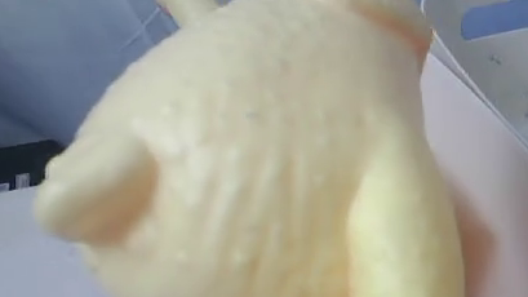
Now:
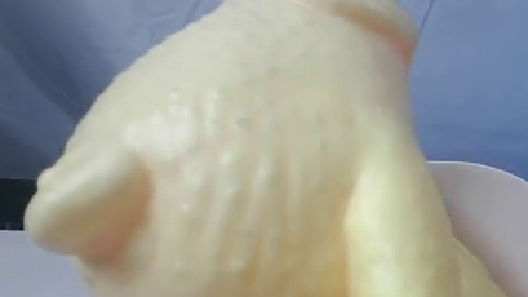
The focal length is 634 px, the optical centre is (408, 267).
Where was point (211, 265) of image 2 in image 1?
moved
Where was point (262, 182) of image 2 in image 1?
moved
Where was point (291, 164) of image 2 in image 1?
moved
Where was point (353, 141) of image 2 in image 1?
moved
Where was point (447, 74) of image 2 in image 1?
out of view
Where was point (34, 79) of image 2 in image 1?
out of view
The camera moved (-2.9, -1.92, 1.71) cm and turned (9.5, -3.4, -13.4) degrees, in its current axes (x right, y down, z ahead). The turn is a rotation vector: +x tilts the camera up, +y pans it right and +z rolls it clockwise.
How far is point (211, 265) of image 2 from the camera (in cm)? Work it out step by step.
In image 1: it moved, so can't triangulate
Depth by eye ≈ 11.0 cm
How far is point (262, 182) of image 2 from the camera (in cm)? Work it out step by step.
In image 1: it moved, so can't triangulate
Depth by eye ≈ 10.7 cm
